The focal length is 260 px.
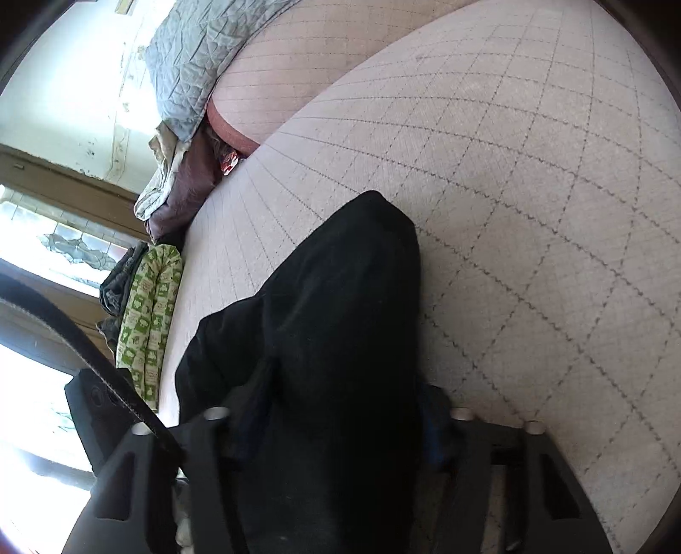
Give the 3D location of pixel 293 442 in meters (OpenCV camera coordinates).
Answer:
(-0.019, 0.065, 0.101)

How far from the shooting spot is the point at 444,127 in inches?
5.73

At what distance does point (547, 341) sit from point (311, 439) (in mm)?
104

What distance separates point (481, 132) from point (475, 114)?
2.0 cm

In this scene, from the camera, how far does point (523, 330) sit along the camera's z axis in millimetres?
86

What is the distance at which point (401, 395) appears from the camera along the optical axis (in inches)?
4.05

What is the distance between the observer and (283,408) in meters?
0.109

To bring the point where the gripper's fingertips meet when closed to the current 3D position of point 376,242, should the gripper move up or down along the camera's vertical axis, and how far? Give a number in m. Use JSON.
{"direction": "up", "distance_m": 0.061}

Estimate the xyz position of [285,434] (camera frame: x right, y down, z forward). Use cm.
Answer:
(-2.3, 6.4, 10.5)

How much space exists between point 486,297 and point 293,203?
0.222 m

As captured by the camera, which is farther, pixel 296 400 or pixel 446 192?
pixel 446 192

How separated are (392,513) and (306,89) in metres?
0.589

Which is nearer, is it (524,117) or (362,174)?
(524,117)

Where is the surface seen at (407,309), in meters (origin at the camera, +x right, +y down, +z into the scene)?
(0.033, 0.007, 0.116)

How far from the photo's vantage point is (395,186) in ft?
0.542

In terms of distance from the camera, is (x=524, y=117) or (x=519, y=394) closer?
(x=519, y=394)

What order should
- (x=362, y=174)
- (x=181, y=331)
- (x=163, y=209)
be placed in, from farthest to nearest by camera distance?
(x=163, y=209) → (x=181, y=331) → (x=362, y=174)

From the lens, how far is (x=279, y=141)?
400 millimetres

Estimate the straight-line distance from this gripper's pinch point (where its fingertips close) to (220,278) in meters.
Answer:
0.310

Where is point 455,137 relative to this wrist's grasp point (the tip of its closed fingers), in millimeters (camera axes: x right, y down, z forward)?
(77, -139, 7)

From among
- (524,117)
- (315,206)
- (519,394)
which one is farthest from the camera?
(315,206)

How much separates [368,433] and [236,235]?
36.6cm

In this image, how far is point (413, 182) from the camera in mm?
154

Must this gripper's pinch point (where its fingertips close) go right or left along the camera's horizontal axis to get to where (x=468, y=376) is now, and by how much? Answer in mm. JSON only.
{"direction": "right", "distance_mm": 56}

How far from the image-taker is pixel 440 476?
0.296ft

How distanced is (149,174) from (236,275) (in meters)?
1.280

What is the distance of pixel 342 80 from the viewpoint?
31.5cm
